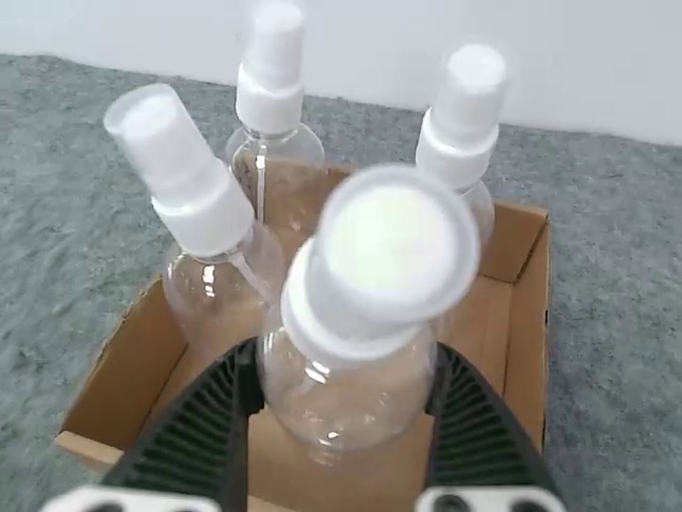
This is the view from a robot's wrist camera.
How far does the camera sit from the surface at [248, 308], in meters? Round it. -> 0.16 m.
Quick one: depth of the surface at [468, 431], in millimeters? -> 96 mm.
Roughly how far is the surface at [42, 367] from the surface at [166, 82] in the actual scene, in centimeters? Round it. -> 24 cm.
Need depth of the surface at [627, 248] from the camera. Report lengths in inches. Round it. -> 11 in.
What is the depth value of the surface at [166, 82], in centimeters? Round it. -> 38 cm.
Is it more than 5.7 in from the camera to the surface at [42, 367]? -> Yes.
